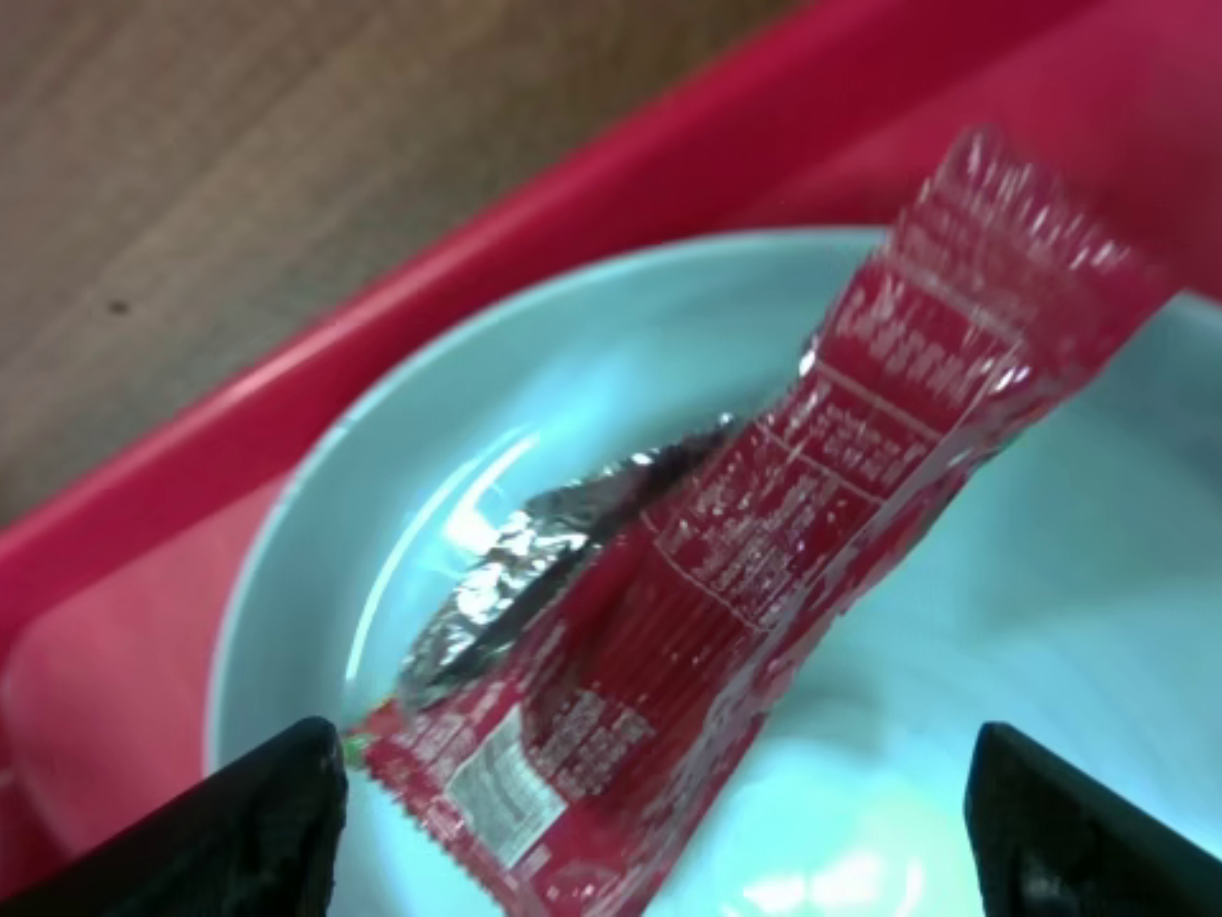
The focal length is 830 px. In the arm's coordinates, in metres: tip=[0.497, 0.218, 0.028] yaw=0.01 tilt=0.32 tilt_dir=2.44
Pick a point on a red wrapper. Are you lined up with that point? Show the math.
Red wrapper: pixel (556, 773)
Going straight down, the gripper lands at: (659, 743)
Offset right in the image ≈ -0.015 m
Offset up in the image ≈ -0.010 m
Image right, in the arm's axes = (cos(yaw), sin(yaw)) = (cos(0.01), sin(0.01)) = (1.000, 0.010)
Image up, in the arm's axes = (-sin(yaw), cos(yaw)) = (-0.010, 1.000)
Move = offset right × image right + offset up × image up = -0.015 × (1.000, 0.010) + (-0.010) × (-0.010, 1.000) = (-0.015, -0.010) m
Target = tip + move = (0.497, 0.218) + (-0.015, -0.010) = (0.482, 0.208) m
Distance to move = √((-0.015)² + (-0.010)²) = 0.018 m
Lined up (within 0.02 m)? 0.018 < 0.02, so yes
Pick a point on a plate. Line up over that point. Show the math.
Plate: pixel (1179, 597)
Going straight down, the gripper lands at: (659, 743)
Offset right in the image ≈ 0.061 m
Offset up in the image ≈ 0.015 m
Image right, in the arm's axes = (cos(yaw), sin(yaw)) = (cos(0.01), sin(0.01)) = (1.000, 0.010)
Image up, in the arm's axes = (-sin(yaw), cos(yaw)) = (-0.010, 1.000)
Move = offset right × image right + offset up × image up = 0.061 × (1.000, 0.010) + 0.015 × (-0.010, 1.000) = (0.061, 0.016) m
Target = tip + move = (0.497, 0.218) + (0.061, 0.016) = (0.558, 0.234) m
Distance to move = √(0.061² + 0.016²) = 0.063 m
Lined up already (within 0.02 m)? 0.063 ≥ 0.02, so no
